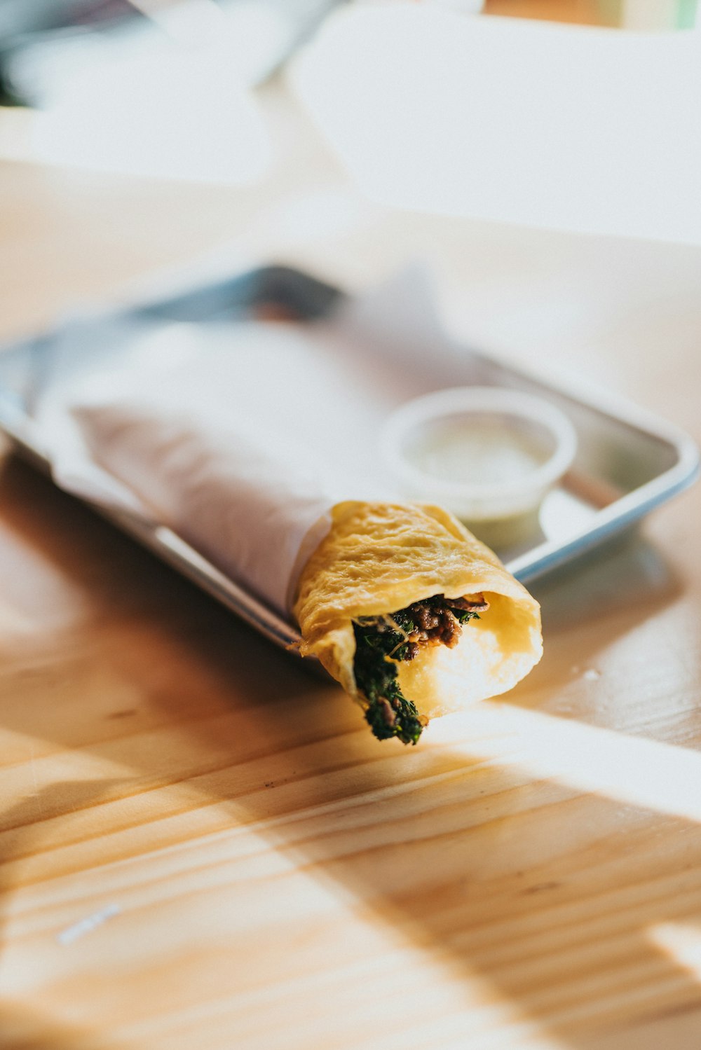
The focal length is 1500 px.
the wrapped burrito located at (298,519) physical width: 7.1 centimetres.
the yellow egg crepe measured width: 5.8 centimetres.
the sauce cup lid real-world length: 6.8 centimetres.
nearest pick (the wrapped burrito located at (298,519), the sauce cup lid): The wrapped burrito.
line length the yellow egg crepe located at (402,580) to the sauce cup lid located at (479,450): 12.6 centimetres.
